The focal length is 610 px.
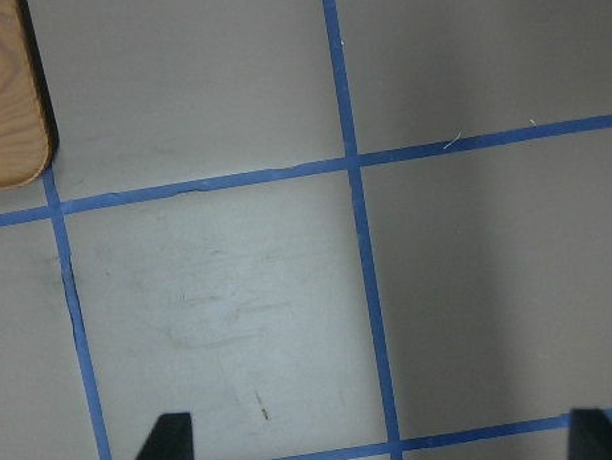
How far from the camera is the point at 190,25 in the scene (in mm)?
475

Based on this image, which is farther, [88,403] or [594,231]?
[88,403]

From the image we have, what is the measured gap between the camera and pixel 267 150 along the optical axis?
0.487 metres

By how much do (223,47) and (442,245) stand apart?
9.19 inches

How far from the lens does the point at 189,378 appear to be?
0.518 meters

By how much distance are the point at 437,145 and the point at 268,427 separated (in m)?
0.270

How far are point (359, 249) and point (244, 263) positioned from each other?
0.305 ft

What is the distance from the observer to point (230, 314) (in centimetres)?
50.8

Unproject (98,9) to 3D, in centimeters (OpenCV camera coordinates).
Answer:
(-16.1, -17.1, 47.7)

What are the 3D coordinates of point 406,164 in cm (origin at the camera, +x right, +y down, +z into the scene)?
(8.0, -5.2, 48.3)

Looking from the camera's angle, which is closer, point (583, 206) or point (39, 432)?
point (583, 206)

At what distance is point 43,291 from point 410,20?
1.203 feet

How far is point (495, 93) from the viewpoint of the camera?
1.544ft

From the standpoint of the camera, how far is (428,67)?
0.470m

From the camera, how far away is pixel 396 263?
0.495m

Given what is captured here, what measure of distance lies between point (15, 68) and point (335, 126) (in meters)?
0.254

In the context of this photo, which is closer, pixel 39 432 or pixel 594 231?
pixel 594 231

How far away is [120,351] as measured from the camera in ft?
1.698

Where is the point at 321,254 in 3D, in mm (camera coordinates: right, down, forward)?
(13, 20, 497)

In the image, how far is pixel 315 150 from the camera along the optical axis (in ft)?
1.590

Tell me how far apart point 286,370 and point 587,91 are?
1.077ft
